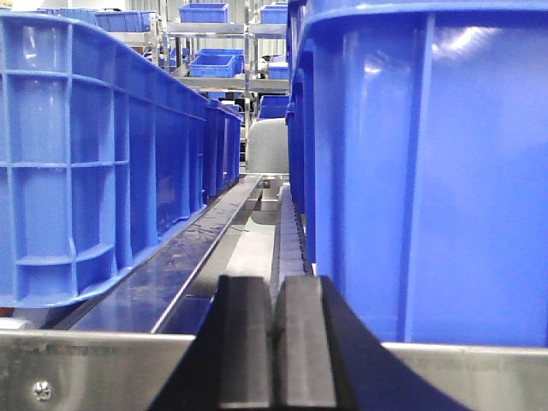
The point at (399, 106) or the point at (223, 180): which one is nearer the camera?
The point at (399, 106).
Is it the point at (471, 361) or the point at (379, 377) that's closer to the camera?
The point at (379, 377).
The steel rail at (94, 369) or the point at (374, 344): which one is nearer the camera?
The point at (374, 344).
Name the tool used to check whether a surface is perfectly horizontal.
A spirit level
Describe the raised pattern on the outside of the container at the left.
Raised ribs forming a grid
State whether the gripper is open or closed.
Closed, or nearly so
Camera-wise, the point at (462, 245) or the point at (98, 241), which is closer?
The point at (462, 245).
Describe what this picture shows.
Large blue plastic bins stand on either side of a metal surface, with a dark gripper in front and shelves of more blue bins in the background.
